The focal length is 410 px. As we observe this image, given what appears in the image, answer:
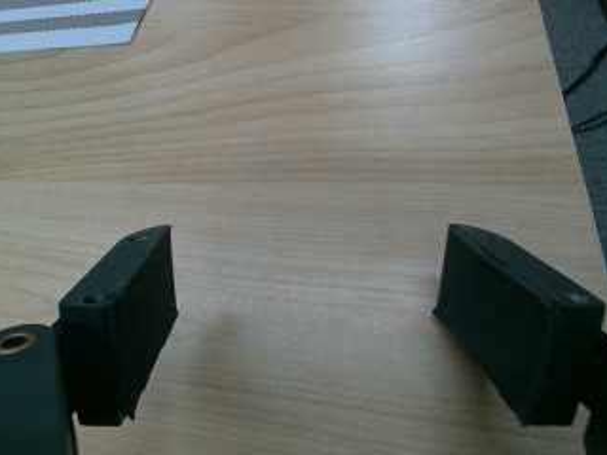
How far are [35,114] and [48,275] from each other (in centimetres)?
8.3

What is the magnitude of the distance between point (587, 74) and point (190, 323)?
1.21 metres

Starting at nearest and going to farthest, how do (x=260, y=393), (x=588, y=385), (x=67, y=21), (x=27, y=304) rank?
(x=588, y=385)
(x=260, y=393)
(x=27, y=304)
(x=67, y=21)

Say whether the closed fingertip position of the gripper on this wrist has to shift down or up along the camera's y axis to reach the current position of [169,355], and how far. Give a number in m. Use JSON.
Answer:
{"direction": "down", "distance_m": 0.028}

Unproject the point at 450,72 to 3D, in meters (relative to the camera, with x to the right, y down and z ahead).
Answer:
(0.052, -0.055, 0.149)

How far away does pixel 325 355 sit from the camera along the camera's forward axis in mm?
105

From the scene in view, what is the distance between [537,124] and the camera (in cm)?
13.3

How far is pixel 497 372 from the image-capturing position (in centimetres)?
7.4

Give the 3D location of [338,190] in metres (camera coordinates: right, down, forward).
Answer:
(0.011, -0.012, 0.130)

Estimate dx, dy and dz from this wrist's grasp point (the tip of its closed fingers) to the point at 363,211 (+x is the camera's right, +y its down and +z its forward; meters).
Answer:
(0.017, -0.011, 0.012)

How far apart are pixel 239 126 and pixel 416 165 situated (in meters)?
0.06

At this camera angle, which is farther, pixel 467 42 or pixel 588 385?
pixel 467 42

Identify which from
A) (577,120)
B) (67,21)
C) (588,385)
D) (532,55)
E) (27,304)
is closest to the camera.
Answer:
(588,385)

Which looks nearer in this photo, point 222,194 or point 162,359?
point 162,359

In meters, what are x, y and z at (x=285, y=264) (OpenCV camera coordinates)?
(-0.005, 0.011, 0.120)

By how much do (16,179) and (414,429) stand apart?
160 mm

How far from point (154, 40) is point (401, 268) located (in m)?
0.15

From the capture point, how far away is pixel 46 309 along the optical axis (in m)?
0.12

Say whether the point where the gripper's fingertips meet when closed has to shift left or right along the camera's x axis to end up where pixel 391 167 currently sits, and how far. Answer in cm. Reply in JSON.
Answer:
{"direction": "right", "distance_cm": 2.7}

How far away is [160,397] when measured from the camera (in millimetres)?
105

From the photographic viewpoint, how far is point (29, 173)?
0.15 meters

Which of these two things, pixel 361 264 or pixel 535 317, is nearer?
pixel 535 317

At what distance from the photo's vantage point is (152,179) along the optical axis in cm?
14.2

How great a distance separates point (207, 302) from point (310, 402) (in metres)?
0.04

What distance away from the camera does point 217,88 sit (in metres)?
0.16

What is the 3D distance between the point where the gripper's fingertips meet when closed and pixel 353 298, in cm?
1.8

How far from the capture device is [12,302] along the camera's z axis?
0.12 metres
